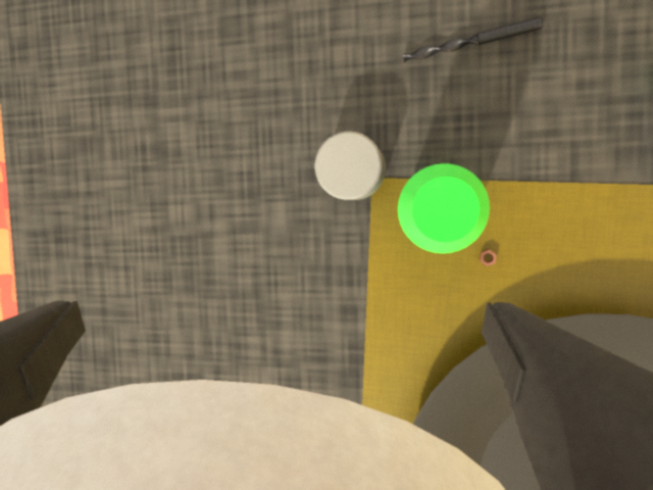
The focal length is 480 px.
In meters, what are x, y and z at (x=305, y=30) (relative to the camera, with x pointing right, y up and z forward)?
(-0.014, 0.149, 0.329)

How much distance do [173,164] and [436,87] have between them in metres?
0.20

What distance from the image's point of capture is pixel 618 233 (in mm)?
300

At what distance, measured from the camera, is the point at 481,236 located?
31.7 centimetres

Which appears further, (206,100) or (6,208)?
(6,208)

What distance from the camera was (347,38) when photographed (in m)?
0.32

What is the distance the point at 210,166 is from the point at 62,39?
6.15 inches

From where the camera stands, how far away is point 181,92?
1.154 feet

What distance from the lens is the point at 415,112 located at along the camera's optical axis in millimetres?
319

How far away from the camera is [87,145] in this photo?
14.62 inches

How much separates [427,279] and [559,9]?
18.9cm

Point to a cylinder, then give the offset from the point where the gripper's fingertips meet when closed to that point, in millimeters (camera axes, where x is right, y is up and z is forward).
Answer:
(350, 165), offset (26, 68, 173)

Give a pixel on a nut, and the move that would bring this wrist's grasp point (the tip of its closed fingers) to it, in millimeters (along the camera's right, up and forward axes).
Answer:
(493, 257), offset (121, 10, 188)

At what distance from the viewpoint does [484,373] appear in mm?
306

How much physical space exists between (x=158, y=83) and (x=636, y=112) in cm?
32.4

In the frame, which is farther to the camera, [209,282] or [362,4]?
[209,282]

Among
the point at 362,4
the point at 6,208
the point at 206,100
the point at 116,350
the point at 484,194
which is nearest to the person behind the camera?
the point at 484,194

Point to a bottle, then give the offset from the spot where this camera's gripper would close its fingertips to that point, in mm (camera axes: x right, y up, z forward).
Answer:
(443, 208), offset (65, 35, 95)

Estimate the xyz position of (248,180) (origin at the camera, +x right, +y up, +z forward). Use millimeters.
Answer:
(-57, 47, 347)

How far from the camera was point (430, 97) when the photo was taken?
31.7 cm
